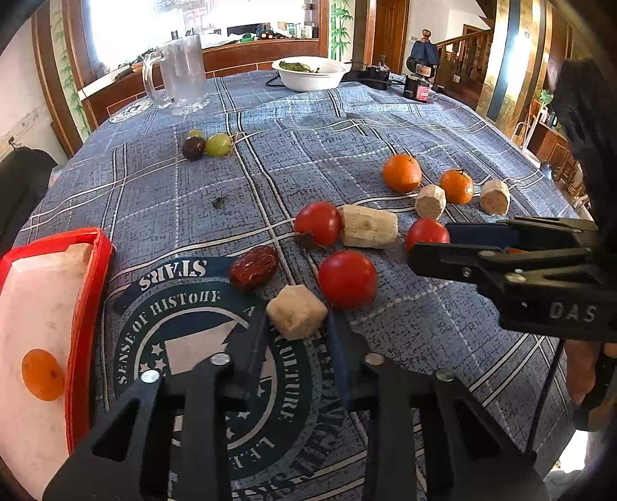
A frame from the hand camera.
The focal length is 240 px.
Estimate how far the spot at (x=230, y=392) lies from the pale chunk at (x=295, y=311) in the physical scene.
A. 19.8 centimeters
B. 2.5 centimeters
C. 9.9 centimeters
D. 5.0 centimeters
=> D
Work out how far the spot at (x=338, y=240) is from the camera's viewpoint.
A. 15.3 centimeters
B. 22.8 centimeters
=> A
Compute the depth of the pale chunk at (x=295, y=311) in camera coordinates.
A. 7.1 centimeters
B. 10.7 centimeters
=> B
